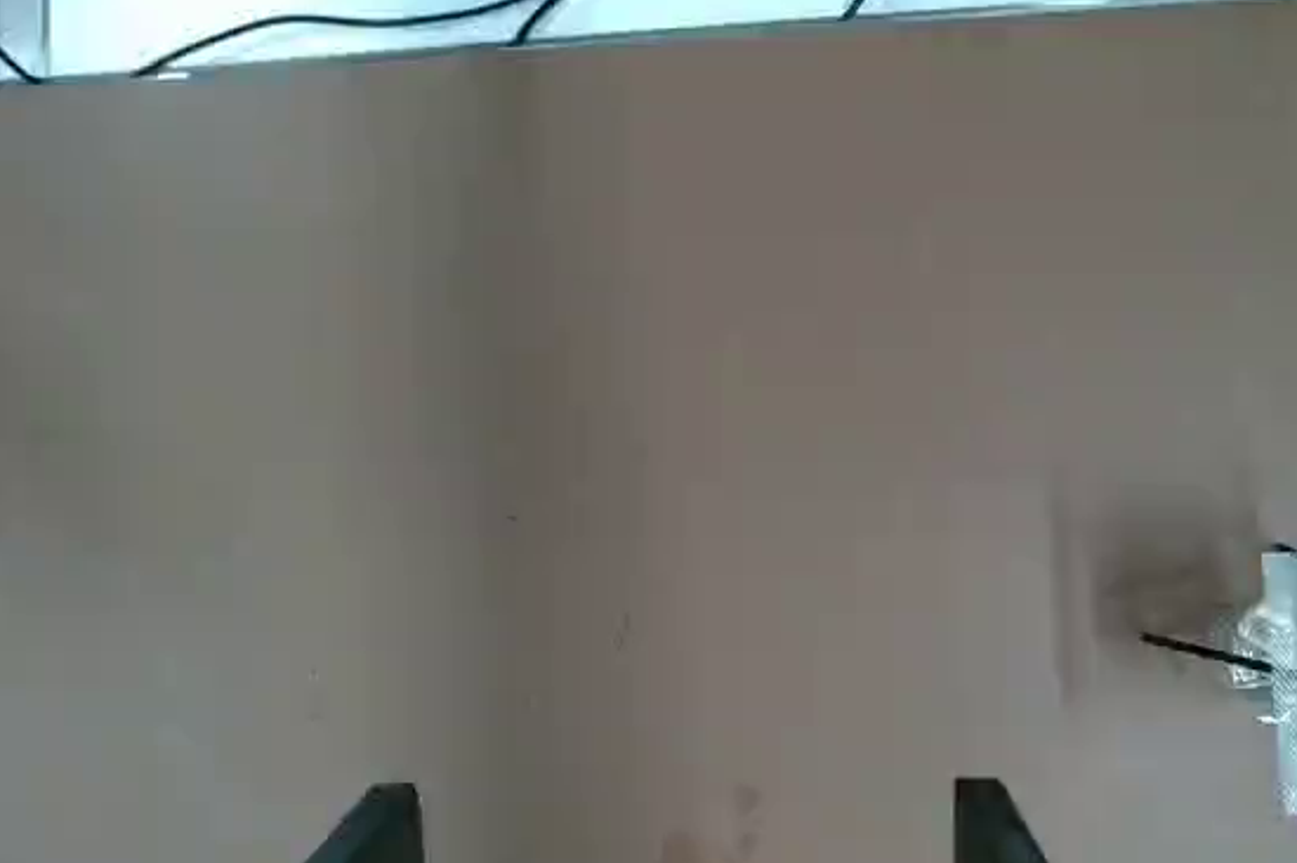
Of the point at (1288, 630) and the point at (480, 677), the point at (480, 677) is lower.
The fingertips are 0.41 m off the table.
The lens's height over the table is 0.57 m.
